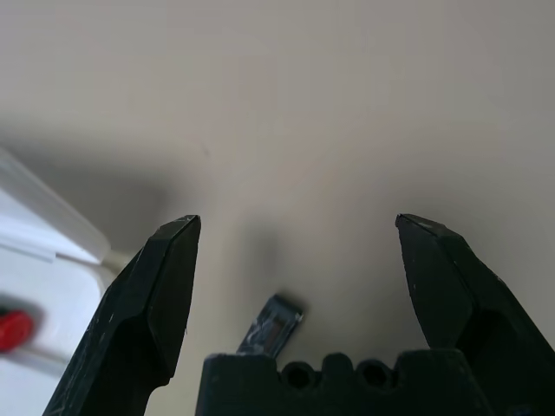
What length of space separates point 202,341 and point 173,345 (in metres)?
0.07

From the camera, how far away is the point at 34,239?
162 mm

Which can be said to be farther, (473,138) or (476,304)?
(473,138)

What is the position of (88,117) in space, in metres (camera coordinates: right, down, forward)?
(-0.105, -0.052, 0.195)

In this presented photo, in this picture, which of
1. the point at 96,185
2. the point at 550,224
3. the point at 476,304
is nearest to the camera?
the point at 476,304

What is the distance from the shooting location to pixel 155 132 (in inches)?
7.42

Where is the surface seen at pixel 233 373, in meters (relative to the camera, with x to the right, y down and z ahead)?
(-0.007, 0.029, 0.060)

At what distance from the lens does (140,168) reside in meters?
0.18

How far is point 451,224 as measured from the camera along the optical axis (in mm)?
156

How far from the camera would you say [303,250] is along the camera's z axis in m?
0.16

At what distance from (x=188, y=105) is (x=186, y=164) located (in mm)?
35

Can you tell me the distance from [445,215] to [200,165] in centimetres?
12.3

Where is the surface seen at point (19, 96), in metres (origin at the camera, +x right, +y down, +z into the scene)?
(-0.152, -0.067, 0.203)

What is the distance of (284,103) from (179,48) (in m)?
0.07

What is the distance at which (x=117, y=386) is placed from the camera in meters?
0.07

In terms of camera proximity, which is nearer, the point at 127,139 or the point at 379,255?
the point at 379,255

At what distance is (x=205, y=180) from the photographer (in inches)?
6.96

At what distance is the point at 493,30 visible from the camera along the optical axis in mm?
179

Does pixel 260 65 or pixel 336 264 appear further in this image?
pixel 260 65

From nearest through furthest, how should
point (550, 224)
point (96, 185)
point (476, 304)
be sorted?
point (476, 304) < point (550, 224) < point (96, 185)

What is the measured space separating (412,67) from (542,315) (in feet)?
0.43

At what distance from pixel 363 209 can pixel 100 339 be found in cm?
12.6

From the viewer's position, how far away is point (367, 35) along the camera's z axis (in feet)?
0.61
